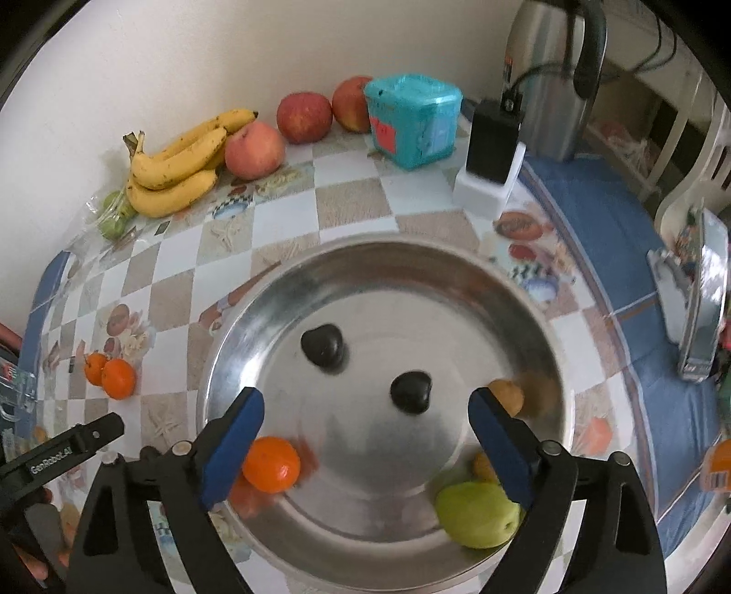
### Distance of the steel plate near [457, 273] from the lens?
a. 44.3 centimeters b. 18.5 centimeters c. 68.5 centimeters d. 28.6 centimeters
b. 18.5 centimeters

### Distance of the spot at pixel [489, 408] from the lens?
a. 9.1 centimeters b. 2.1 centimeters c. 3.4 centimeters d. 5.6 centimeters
a. 9.1 centimeters

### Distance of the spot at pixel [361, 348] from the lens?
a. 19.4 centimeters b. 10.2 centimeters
a. 19.4 centimeters

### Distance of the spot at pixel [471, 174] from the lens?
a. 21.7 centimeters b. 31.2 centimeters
a. 21.7 centimeters

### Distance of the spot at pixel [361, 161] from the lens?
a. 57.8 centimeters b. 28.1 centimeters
b. 28.1 centimeters

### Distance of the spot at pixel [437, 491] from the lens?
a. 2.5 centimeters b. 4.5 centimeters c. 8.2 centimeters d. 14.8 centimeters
d. 14.8 centimeters

